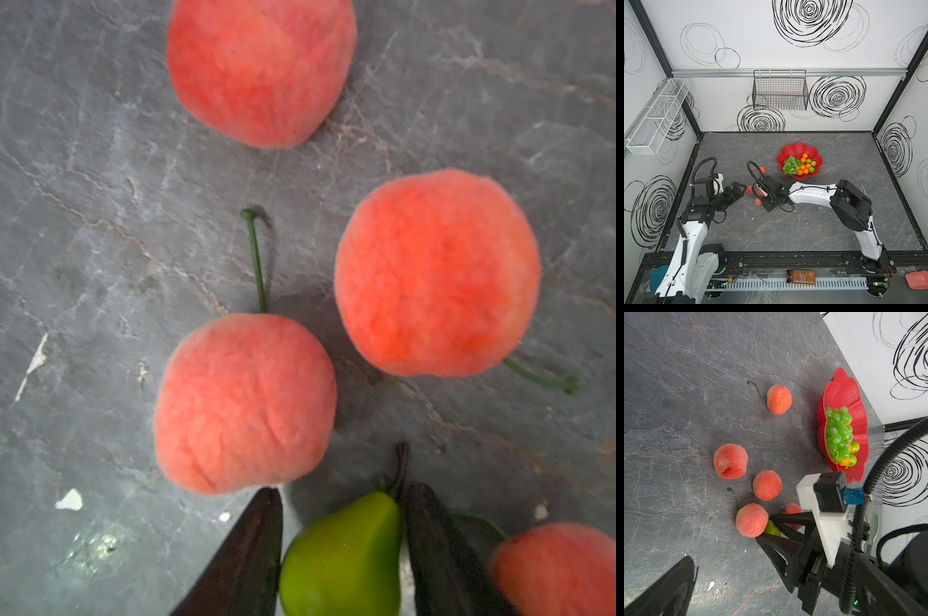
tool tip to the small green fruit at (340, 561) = 0.017 metres
